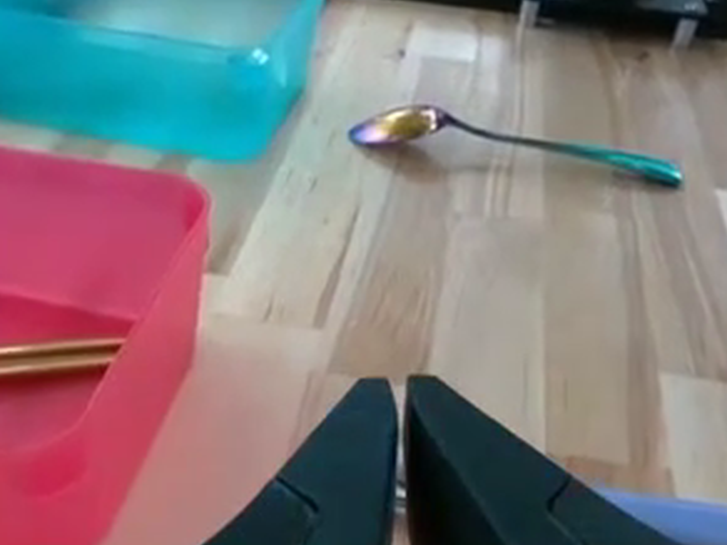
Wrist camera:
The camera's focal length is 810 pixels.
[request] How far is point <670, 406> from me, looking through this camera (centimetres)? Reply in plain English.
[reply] In camera coordinates, point <670, 406> has a depth of 30.6 centimetres.
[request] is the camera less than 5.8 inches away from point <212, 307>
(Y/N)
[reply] N
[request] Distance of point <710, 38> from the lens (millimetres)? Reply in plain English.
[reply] Point <710, 38> is at a depth of 573 millimetres.
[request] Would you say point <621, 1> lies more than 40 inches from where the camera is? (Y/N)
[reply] N
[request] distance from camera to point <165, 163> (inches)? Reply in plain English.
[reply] The distance between the lens and point <165, 163> is 16.1 inches.
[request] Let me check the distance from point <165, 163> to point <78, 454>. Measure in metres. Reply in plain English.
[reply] A straight line from point <165, 163> to point <78, 454> would be 0.231 metres long.
